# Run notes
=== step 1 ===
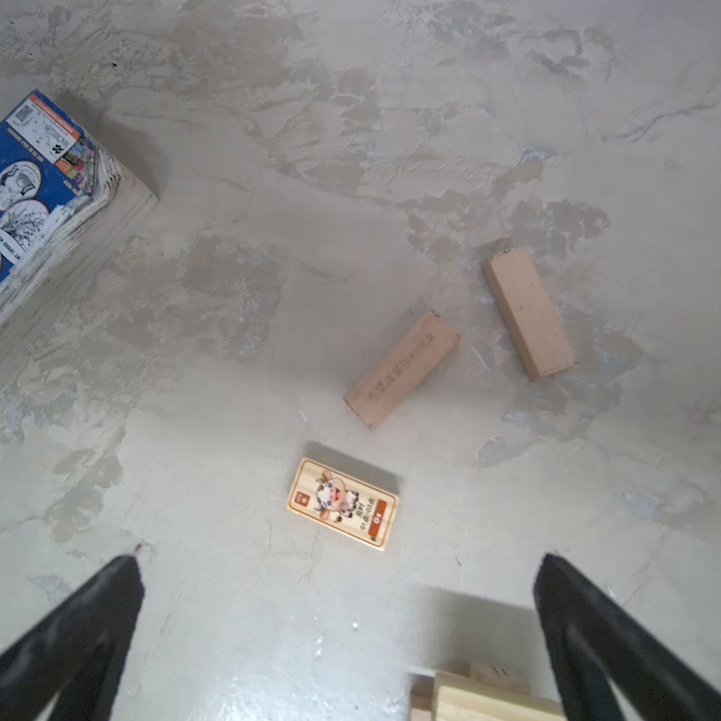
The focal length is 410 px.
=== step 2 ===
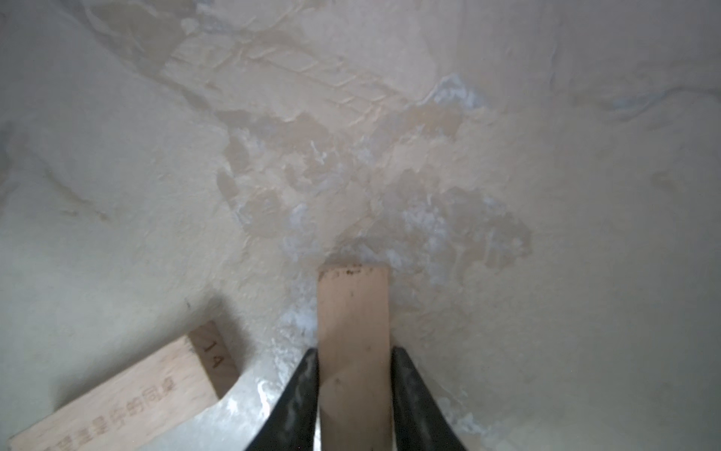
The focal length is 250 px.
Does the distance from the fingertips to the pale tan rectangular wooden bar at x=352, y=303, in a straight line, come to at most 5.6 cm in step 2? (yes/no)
Yes.
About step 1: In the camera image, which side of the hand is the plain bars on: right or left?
Right.
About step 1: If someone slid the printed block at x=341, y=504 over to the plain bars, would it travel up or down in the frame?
Up.
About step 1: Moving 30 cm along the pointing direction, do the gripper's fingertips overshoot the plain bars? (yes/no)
Yes.
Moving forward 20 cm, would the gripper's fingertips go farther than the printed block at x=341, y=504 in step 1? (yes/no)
Yes.
